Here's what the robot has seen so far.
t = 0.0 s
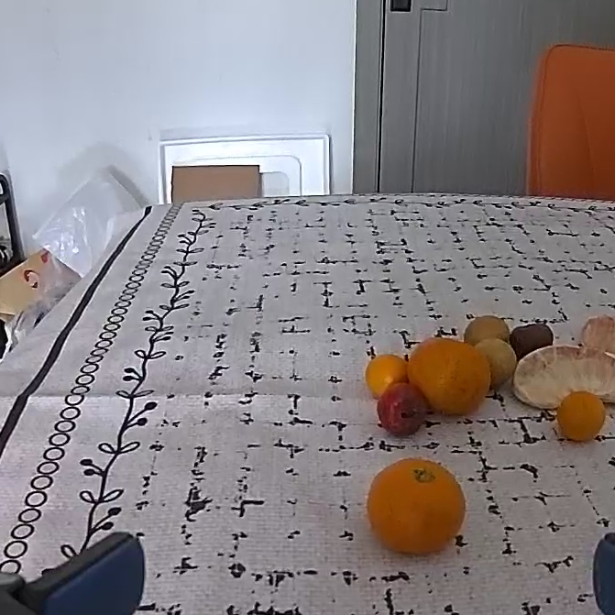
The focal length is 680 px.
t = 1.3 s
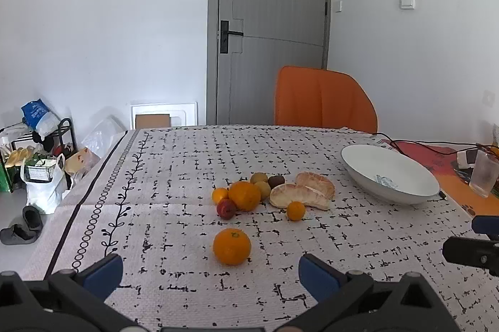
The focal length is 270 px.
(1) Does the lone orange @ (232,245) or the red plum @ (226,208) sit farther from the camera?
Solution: red plum
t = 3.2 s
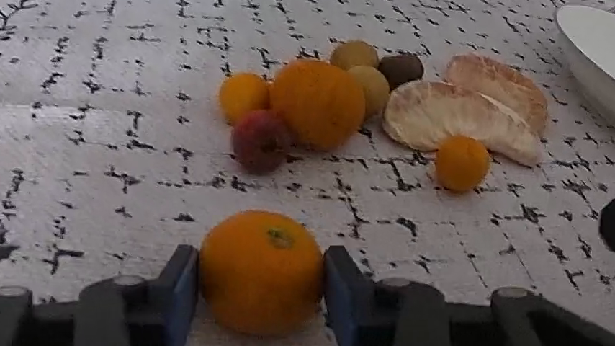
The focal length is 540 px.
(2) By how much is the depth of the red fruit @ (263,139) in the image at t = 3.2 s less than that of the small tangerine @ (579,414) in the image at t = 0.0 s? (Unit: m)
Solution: 0.113
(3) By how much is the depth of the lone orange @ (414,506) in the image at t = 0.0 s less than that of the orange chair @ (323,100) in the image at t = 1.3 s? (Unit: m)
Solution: 0.675
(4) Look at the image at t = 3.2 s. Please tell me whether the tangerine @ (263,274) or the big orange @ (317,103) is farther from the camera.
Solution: big orange
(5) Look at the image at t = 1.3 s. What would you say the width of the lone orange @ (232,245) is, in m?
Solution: 0.039
